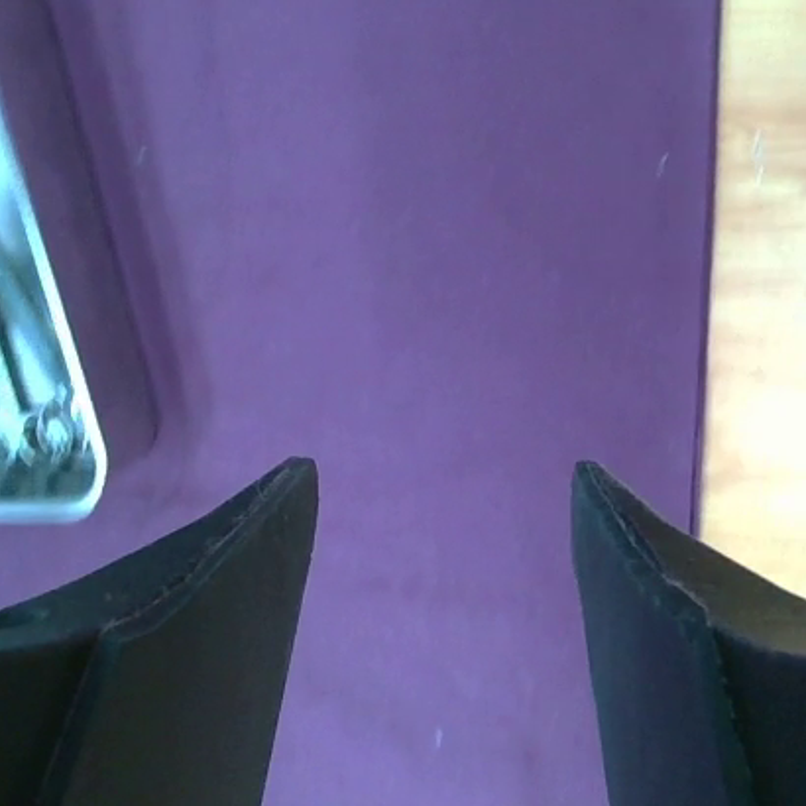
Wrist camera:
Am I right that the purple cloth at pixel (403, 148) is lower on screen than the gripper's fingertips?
no
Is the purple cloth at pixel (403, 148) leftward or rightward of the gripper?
left
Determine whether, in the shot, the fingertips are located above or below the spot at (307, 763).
above
